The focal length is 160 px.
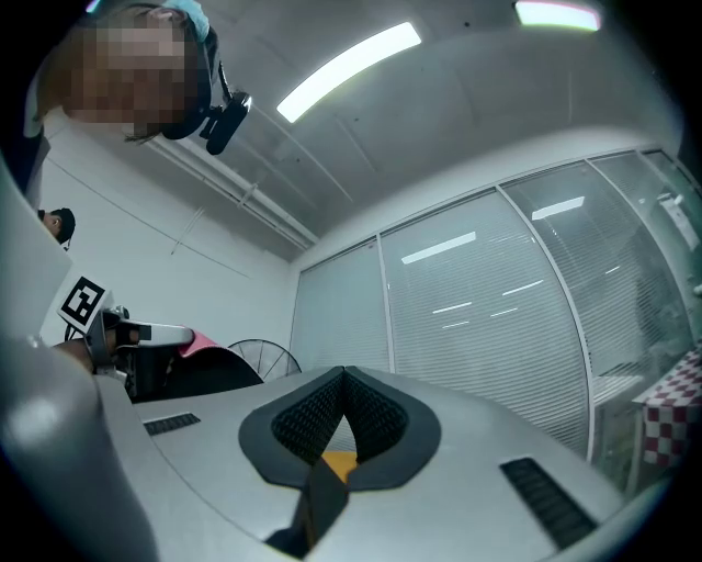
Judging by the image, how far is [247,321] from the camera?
1466 millimetres

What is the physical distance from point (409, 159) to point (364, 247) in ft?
4.093

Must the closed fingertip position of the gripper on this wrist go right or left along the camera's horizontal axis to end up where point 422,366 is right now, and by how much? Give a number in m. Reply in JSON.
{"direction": "right", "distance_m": 0.414}

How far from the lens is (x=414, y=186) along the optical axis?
1378mm

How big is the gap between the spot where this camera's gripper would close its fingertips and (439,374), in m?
0.896

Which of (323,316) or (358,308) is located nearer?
(358,308)

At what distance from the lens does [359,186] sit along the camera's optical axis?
1.928 meters

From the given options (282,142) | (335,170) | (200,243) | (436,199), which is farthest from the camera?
(335,170)

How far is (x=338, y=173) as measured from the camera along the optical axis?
1.909m

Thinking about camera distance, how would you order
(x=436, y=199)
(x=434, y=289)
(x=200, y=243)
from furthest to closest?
1. (x=200, y=243)
2. (x=436, y=199)
3. (x=434, y=289)

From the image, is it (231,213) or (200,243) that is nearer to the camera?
(200,243)

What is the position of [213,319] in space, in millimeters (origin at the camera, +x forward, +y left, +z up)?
(1224, 1205, -286)

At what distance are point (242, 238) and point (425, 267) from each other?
1913 millimetres

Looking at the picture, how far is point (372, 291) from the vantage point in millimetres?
1223

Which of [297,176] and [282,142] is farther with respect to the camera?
[297,176]

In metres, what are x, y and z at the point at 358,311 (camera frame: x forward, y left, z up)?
(1.228, -0.070, -0.175)

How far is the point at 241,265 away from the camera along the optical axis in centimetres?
160.5

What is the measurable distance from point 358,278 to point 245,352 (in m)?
1.086

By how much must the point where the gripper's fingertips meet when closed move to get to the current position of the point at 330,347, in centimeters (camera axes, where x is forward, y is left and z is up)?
(113.7, 13.3, -41.0)

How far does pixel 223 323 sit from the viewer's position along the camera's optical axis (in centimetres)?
128.2

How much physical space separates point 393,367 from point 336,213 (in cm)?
180.6

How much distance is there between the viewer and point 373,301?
3.881 ft

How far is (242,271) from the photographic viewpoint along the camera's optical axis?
159.5 centimetres

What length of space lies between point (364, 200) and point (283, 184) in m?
1.200

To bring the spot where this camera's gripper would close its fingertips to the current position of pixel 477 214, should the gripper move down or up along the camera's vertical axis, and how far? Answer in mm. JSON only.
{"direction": "up", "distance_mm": 559}

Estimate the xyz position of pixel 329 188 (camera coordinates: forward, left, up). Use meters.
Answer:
(2.103, 0.267, 1.392)

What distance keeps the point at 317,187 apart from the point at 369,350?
2.191 metres
